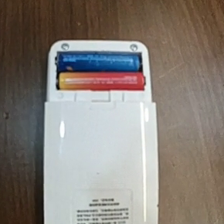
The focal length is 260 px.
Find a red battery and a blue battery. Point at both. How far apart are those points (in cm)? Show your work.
Red battery: pixel (101, 81), depth ≈ 12.7 cm
Blue battery: pixel (98, 62), depth ≈ 12.8 cm
Difference in the image plane ≈ 1.0 cm
Depth difference = 12.8 − 12.7 = 0.1 cm
Straight-line distance = √(difference in the image plane² + depth difference²) = √(1.0² + 0.1²) = 1.0 cm
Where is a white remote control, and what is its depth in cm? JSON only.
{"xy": [99, 199], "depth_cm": 11.7}
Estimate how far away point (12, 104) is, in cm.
14.1
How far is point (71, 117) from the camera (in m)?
0.122
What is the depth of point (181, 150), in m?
0.137
